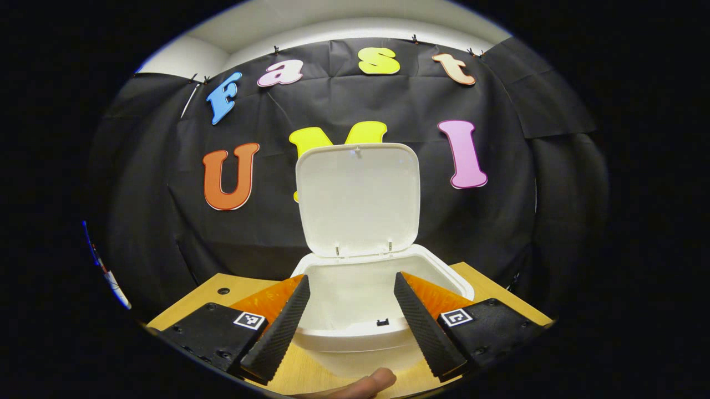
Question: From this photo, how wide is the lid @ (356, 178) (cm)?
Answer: 17.5 cm.

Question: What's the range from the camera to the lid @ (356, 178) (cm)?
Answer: 23.9 cm.

